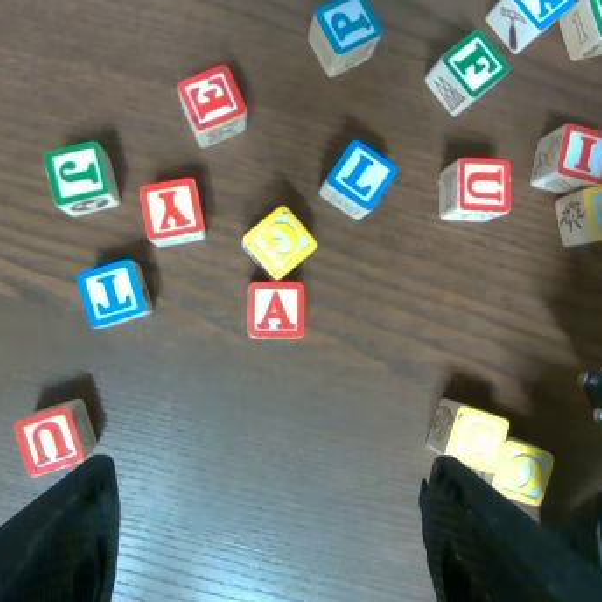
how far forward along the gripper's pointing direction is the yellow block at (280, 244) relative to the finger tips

Approximately 8.5 in.

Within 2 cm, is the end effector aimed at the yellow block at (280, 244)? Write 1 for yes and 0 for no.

0

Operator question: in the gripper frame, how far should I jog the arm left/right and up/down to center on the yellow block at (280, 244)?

Right 0.3 in, then down 1.7 in.

